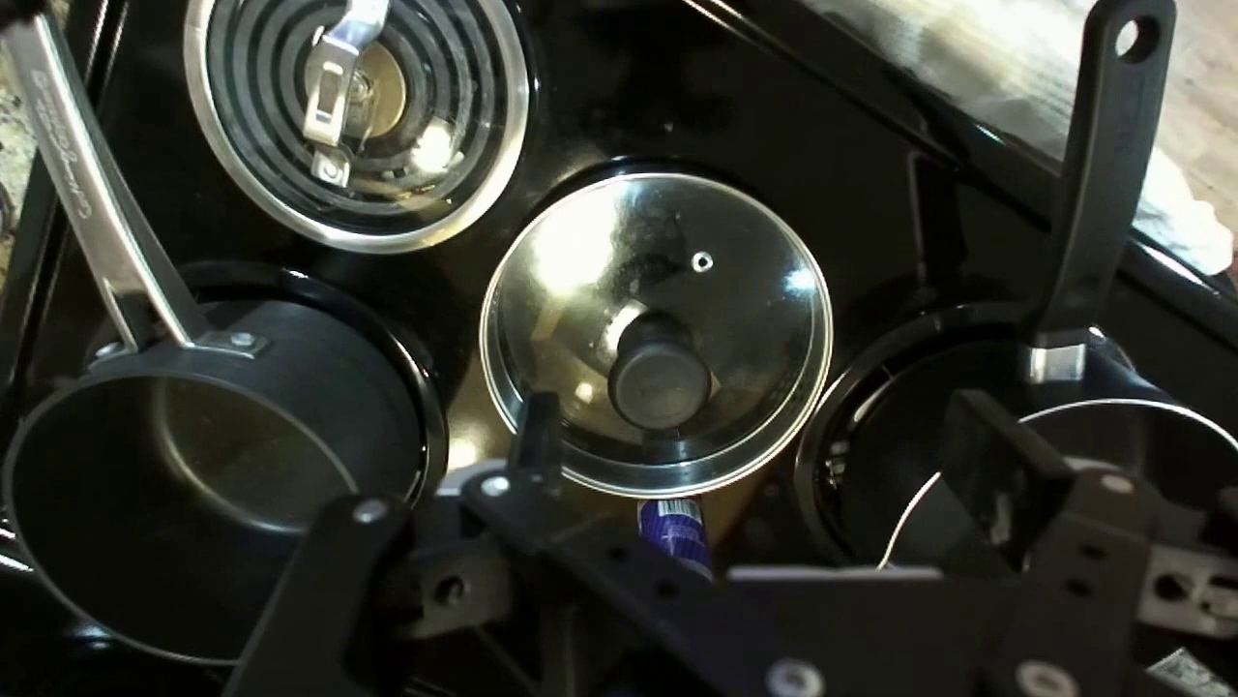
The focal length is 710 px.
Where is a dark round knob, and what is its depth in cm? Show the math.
Location: (660, 374)
Endpoints: (610, 397), (694, 352)
Size in pixels = √((694 − 610)² + (397 − 352)²) = 95 px
Real size ≈ 4.9 cm
Distance from the camera = focal length × real size / size in pixels = 710 × 4.9 / 95 = 36.6 cm
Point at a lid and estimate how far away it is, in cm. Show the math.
Location: (655, 316)
Endpoints: (529, 225), (787, 441)
Size in pixels = √((787 − 529)² + (441 − 225)²) = 336 px
Real size ≈ 20.4 cm
Distance from the camera = focal length × real size / size in pixels = 710 × 20.4 / 336 = 43.1 cm
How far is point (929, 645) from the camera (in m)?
0.08
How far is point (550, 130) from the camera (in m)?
0.40
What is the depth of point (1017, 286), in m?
0.43
